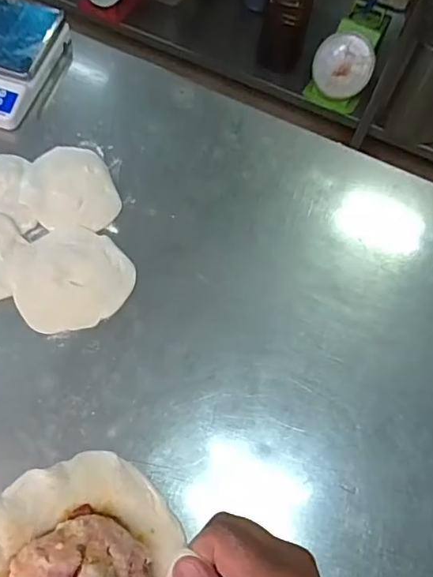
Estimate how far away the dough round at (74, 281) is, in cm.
64.9
